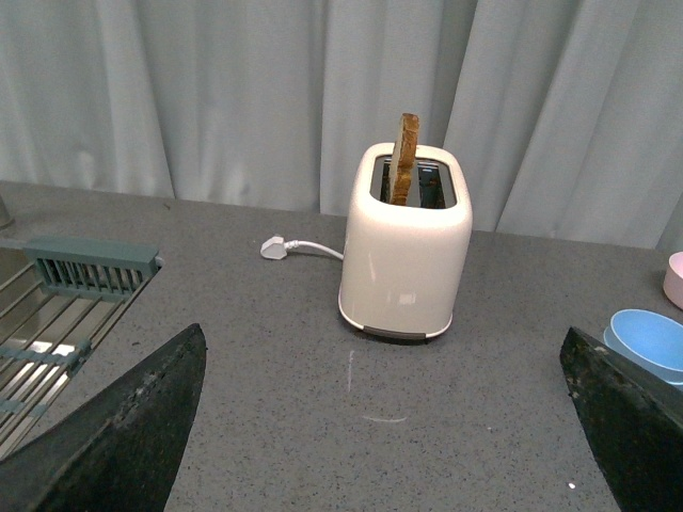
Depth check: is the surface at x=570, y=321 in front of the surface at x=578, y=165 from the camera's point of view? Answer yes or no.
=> yes
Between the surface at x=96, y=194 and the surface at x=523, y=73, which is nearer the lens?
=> the surface at x=523, y=73
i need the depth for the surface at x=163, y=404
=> 8 cm
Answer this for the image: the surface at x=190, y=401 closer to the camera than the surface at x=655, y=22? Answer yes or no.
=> yes
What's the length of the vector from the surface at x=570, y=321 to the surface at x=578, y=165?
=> 25 cm
